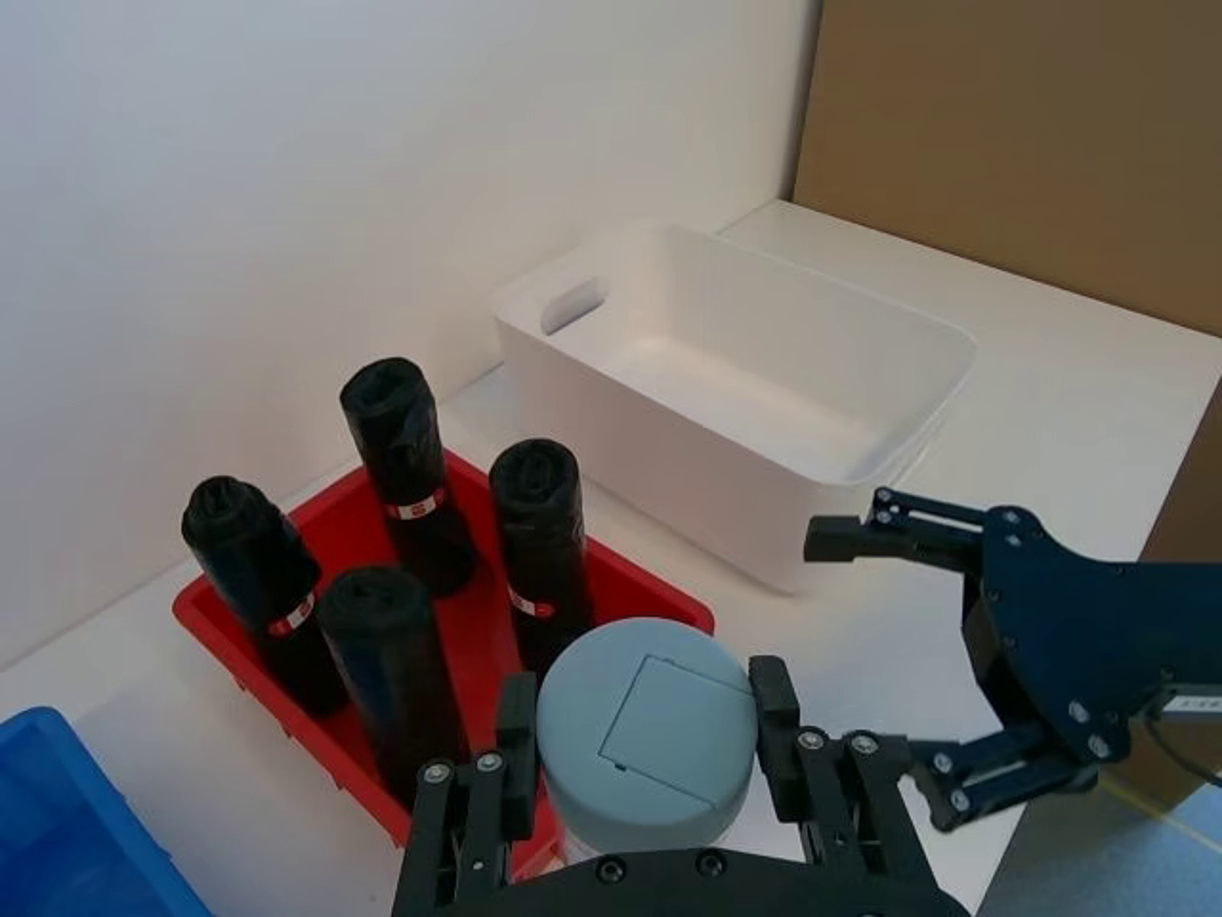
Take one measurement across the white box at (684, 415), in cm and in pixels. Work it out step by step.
Real size ≈ 21.8 cm
Edge pixels: (633, 504), (777, 258)
Apparent size = √((777 − 633)² + (504 − 258)²) = 285 px
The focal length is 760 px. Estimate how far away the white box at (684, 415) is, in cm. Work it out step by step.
Depth = focal length × real size / apparent size = 760 × 21.8 / 285 = 58.1 cm
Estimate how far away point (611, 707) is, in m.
0.169
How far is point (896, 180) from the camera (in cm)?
79.8
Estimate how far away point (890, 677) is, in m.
0.437
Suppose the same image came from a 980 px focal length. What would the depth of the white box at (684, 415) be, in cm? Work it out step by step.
Depth = focal length × real size / apparent size = 980 × 21.8 / 285 = 75.0 cm
